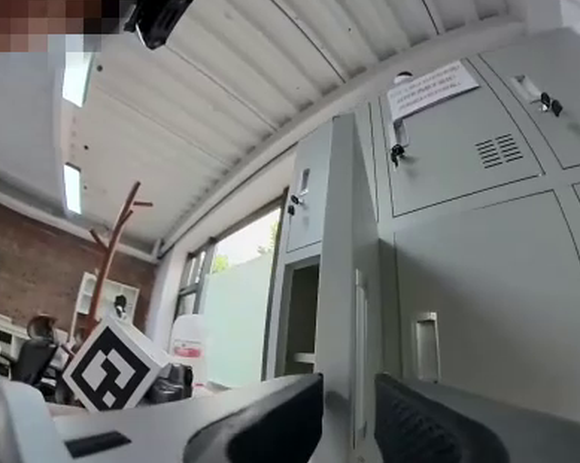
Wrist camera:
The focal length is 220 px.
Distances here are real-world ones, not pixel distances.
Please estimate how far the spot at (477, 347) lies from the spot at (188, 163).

282.9 cm

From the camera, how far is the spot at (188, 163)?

249.8 cm

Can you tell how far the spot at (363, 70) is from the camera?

142.8 cm

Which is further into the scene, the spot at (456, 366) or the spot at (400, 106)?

the spot at (400, 106)

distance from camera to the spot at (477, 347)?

19.0 cm

